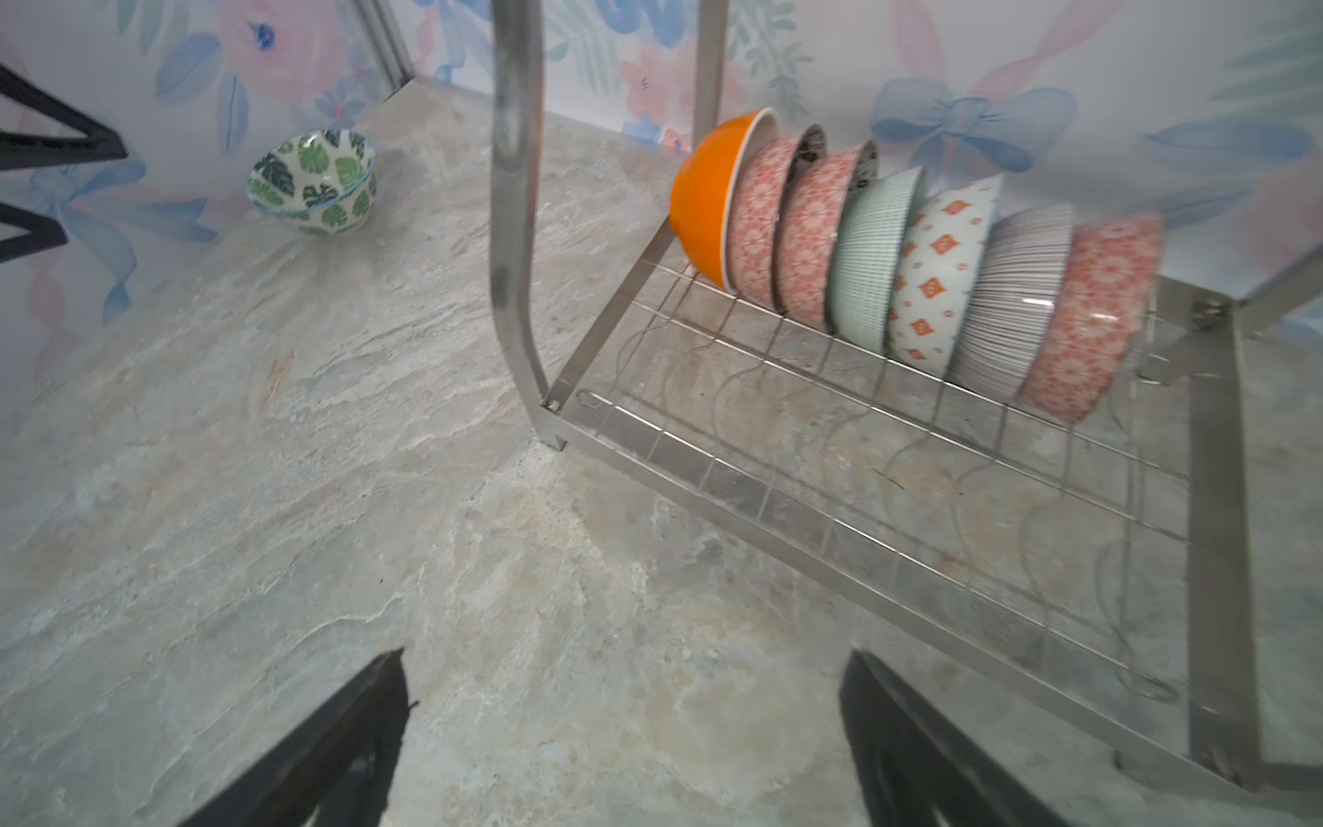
Prompt: If the robot shifts sideways to the camera's right, does it go away from or toward the leaf-patterned bowl at (310, 182)?
Response: away from

Prompt: If the image is split into two equal columns numbered 0 and 1 from the left, which holds the dish rack at (911, 489), column 1 or column 0?
Response: column 1

Prompt: In normalised coordinates running from -1 at the right edge to +1 at the left edge, is the dish rack at (911, 489)'s horizontal coordinate negative or positive?
Response: negative

